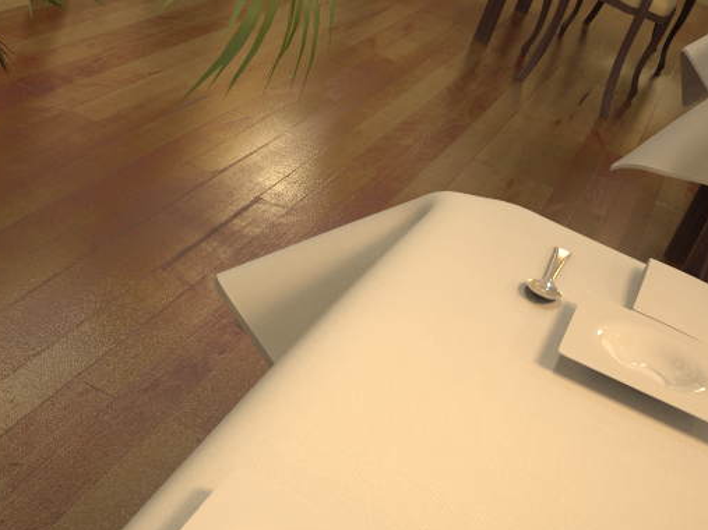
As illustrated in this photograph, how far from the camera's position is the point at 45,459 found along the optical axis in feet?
6.40

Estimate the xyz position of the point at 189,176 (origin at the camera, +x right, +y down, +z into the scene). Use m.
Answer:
(-0.42, -0.23, 3.16)

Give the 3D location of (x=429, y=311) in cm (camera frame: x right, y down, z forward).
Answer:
(7, 4, 112)

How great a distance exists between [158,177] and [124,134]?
0.24 m

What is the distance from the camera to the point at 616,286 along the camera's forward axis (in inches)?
52.1

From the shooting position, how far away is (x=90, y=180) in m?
2.94

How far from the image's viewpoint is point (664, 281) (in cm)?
132

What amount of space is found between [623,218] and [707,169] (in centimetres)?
129

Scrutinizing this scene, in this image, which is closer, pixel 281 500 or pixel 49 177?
pixel 281 500

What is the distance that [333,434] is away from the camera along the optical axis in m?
0.88

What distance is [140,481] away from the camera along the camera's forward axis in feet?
6.52

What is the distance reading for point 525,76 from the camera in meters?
5.11

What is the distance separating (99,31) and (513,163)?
141 centimetres

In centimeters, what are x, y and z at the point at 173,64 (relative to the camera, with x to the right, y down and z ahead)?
(-57, -63, 390)

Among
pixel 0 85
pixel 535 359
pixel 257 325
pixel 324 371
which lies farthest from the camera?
pixel 0 85

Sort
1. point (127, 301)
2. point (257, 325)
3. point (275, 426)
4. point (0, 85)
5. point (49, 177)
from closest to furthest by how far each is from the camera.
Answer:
point (275, 426)
point (257, 325)
point (127, 301)
point (49, 177)
point (0, 85)

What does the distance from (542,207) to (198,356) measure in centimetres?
173

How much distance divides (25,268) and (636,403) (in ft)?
5.42

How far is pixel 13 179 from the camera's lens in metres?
2.81

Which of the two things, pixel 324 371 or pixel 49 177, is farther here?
pixel 49 177

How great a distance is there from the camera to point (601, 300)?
121 centimetres

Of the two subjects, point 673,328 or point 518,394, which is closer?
point 518,394

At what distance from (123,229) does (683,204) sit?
228 cm
